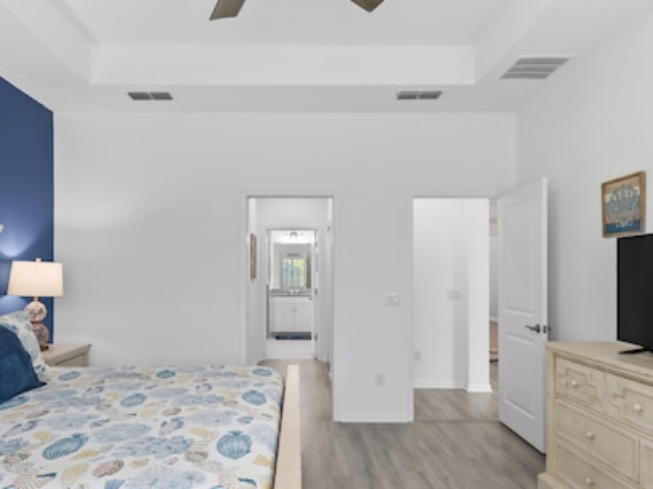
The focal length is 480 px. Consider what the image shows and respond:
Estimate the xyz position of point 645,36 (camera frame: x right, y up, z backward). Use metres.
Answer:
(1.76, 1.16, -2.94)

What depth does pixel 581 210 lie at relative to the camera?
139 inches

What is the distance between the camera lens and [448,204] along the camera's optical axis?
5.45 meters

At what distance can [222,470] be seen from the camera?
142cm

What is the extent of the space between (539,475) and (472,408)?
177 centimetres

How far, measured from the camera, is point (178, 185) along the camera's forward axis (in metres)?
4.25

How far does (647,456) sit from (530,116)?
2.89 m

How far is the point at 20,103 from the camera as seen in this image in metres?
3.59

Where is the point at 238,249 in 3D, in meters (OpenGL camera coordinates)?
(-0.81, -0.05, -4.29)

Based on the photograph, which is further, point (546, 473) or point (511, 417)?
point (511, 417)

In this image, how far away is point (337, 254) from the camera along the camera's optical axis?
14.2 feet

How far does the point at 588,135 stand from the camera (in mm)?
3491

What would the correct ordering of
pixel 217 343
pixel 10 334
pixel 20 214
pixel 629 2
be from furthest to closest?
pixel 217 343 > pixel 20 214 > pixel 629 2 > pixel 10 334

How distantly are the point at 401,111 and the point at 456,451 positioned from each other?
2.80 metres

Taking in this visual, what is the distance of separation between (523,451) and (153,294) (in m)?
3.21

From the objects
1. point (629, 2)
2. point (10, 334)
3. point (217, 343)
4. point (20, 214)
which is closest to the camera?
point (10, 334)

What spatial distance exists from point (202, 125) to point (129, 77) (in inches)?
32.5

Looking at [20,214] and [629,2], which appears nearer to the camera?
[629,2]

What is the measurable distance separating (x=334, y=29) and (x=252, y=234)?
3.21 meters

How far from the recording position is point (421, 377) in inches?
215

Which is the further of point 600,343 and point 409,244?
point 409,244

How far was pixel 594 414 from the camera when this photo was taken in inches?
100.0

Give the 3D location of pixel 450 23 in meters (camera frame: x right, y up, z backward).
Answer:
(0.83, 1.52, -3.47)
